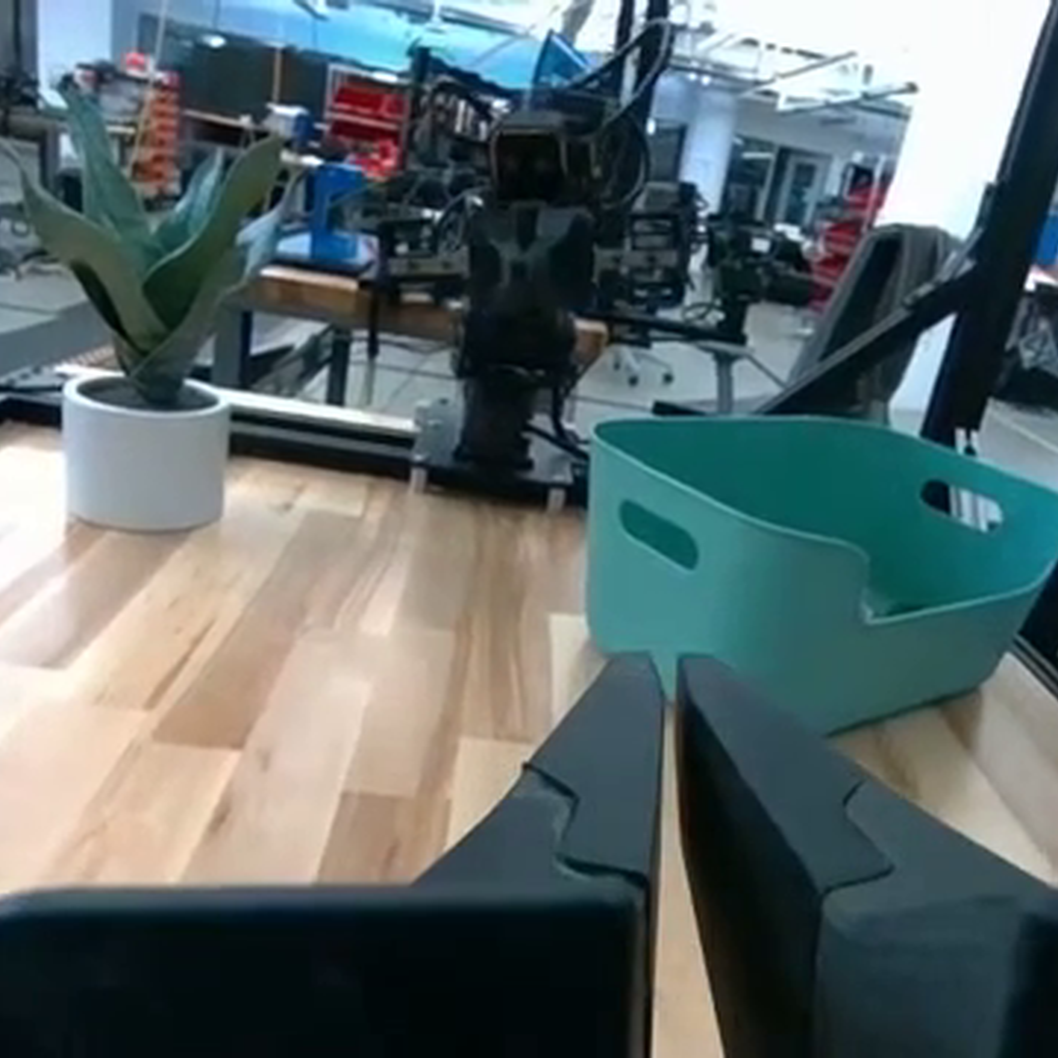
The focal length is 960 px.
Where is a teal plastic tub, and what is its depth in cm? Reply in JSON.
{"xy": [783, 559], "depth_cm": 43.1}
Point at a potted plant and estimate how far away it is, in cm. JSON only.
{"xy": [163, 265], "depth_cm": 54.0}
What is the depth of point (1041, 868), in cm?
42.1
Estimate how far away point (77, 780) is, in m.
0.37
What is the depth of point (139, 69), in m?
4.37
